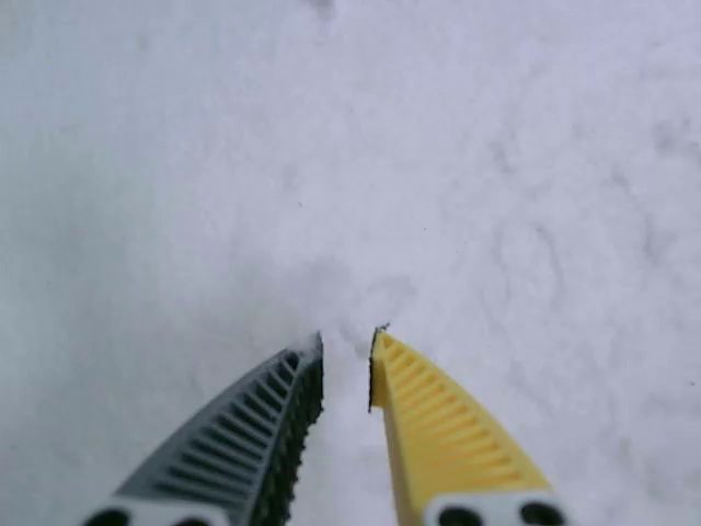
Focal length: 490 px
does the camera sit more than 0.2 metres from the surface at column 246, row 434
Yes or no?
no
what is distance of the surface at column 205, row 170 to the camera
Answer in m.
Looks like 0.169 metres.
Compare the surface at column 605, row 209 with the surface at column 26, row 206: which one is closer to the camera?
Pretty sure it's the surface at column 605, row 209.
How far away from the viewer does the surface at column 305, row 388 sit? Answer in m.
It's about 0.112 metres away.
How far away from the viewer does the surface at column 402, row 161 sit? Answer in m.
0.161 metres or so.
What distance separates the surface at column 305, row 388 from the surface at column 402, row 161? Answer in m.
Close to 0.083 metres.
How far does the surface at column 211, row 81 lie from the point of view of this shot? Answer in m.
Roughly 0.173 metres from the viewpoint.
